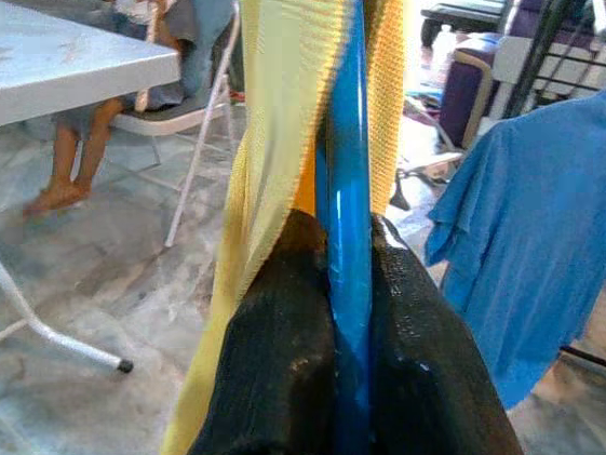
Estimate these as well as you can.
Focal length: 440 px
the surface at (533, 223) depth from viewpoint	683 mm
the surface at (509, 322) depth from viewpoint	787 mm
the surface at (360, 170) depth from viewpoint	69 mm
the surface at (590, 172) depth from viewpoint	680 mm
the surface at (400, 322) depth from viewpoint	59 mm
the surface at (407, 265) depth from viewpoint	72 mm
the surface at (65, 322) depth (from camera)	1120 mm
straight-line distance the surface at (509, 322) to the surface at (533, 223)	206 mm
